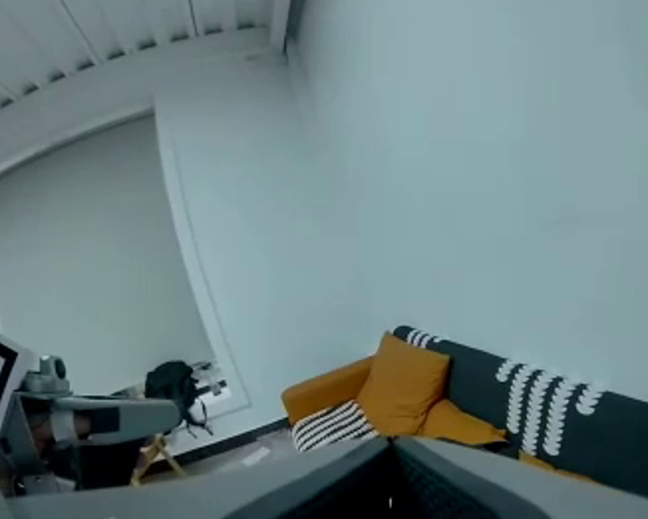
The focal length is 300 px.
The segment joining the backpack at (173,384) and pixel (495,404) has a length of 220 cm.
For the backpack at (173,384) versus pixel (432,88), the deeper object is the backpack at (173,384).
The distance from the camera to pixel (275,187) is 220 cm.
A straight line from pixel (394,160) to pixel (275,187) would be 121 cm long.
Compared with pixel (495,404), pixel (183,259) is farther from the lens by 141 cm.
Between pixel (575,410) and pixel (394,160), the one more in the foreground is pixel (575,410).
